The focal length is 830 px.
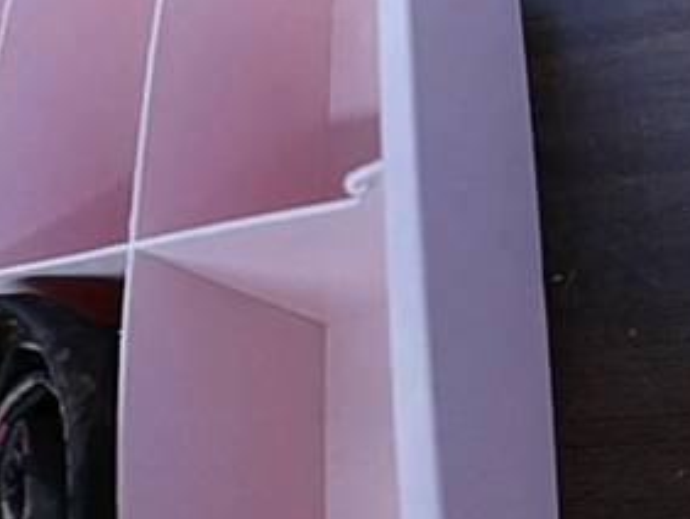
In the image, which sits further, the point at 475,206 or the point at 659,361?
the point at 659,361

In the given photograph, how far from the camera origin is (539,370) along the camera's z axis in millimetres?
155

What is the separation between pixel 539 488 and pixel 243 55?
0.109m

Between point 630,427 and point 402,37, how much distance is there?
0.099m

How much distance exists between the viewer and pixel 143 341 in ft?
0.463

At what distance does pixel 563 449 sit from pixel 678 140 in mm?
74

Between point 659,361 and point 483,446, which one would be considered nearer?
point 483,446

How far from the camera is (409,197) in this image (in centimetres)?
10.1

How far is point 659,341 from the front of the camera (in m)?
0.165

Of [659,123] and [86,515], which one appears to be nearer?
[86,515]

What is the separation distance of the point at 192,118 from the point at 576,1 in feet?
0.349

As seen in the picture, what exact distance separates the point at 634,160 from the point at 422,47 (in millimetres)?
89

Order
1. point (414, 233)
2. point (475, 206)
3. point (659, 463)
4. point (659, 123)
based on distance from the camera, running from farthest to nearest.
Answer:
point (659, 123)
point (659, 463)
point (475, 206)
point (414, 233)

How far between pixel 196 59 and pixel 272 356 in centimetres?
6.2

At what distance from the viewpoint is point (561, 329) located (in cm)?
17.7

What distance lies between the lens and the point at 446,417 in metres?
0.096

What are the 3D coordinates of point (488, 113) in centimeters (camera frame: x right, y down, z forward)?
(2.5, -2.6, 14.4)

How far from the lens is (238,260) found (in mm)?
148

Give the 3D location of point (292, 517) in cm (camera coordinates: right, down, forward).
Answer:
(-1.1, 5.2, 16.4)

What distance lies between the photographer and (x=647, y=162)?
0.585 feet

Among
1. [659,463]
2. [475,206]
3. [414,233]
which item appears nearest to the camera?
[414,233]

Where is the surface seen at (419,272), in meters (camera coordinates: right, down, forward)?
(0.009, 0.002, 0.098)

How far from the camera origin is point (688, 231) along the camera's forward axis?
0.169m
